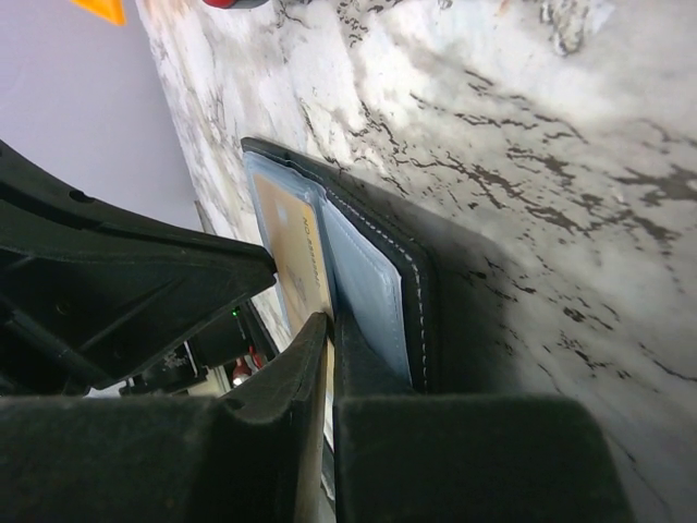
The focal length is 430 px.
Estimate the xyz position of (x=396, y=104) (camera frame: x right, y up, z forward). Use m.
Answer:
(0.009, 0.031, 0.084)

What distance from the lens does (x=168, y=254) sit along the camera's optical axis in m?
0.166

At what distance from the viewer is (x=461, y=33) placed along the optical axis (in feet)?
0.204

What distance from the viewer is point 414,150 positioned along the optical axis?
84mm

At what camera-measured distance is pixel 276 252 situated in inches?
7.56

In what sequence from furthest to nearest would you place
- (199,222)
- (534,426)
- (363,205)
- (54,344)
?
1. (199,222)
2. (54,344)
3. (363,205)
4. (534,426)

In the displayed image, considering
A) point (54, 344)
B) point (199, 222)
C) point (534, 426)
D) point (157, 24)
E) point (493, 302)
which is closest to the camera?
point (534, 426)

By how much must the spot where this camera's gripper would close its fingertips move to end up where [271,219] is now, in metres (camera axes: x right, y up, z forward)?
(-0.028, 0.038, 0.033)

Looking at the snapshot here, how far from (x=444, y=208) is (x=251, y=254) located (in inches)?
4.60

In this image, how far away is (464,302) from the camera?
86 mm

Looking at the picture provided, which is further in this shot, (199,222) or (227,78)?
(199,222)

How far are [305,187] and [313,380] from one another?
0.064m

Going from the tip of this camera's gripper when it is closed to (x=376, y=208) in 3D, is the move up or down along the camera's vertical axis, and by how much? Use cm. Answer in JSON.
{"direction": "up", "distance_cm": 3.3}

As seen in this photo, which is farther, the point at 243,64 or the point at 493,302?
the point at 243,64

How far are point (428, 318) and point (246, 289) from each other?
0.365 feet

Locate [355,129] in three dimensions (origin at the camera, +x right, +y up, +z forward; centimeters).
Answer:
(0.1, 3.2, 10.3)

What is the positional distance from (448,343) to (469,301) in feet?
0.057

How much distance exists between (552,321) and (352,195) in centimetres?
6.4

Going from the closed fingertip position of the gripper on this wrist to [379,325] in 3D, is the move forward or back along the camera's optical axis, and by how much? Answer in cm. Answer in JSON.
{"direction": "back", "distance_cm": 4.3}

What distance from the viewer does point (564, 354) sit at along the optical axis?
0.065 m

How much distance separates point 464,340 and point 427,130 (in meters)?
0.044

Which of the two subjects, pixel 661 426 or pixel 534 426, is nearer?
pixel 534 426

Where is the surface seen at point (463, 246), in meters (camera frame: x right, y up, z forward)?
(0.021, 0.003, 0.080)

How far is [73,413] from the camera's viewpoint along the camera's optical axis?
3.3 cm

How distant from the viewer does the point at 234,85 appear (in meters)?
0.199

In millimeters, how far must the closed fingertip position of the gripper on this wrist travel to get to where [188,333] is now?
73

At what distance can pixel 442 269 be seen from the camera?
89 millimetres
